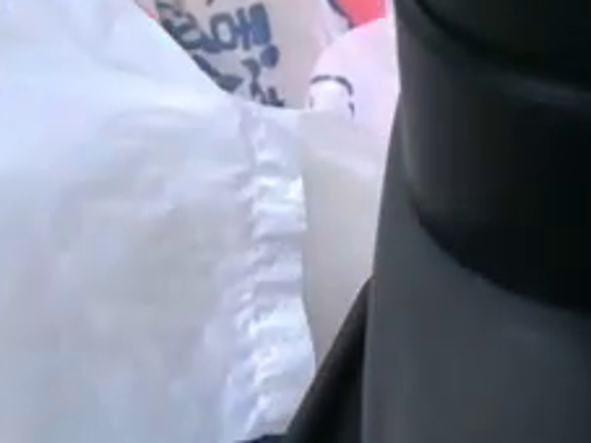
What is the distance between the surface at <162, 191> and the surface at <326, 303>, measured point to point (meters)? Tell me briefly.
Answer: Roughly 0.031 m.
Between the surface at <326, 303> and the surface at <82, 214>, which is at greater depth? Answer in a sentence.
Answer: The surface at <326, 303> is farther.
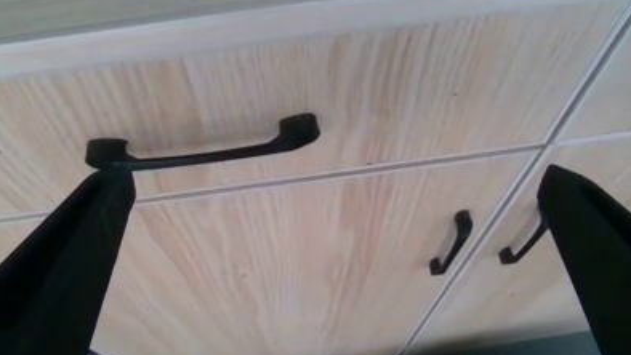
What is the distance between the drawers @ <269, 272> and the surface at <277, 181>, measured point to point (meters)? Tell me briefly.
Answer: Roughly 0.166 m.
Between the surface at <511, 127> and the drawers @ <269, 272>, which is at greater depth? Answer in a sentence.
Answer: The drawers @ <269, 272> are farther.
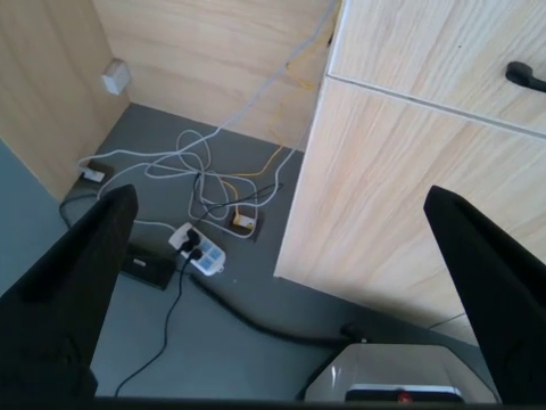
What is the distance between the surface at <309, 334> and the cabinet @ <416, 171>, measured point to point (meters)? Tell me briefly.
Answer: Roughly 0.641 m.
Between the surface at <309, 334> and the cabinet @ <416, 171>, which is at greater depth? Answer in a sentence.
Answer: The surface at <309, 334> is farther.
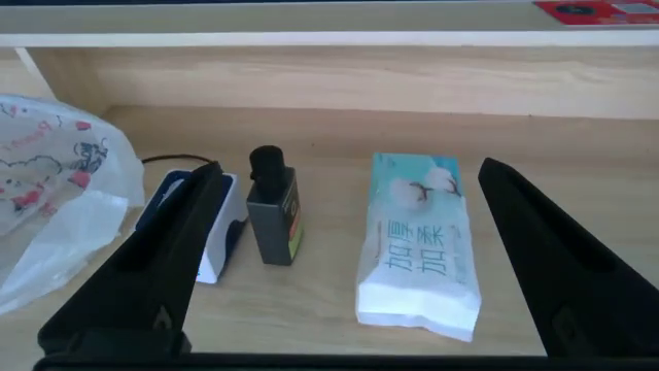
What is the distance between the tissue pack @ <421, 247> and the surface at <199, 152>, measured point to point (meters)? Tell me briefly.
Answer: Roughly 0.409 m.
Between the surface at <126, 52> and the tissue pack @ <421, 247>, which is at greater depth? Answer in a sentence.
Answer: The surface at <126, 52> is farther.
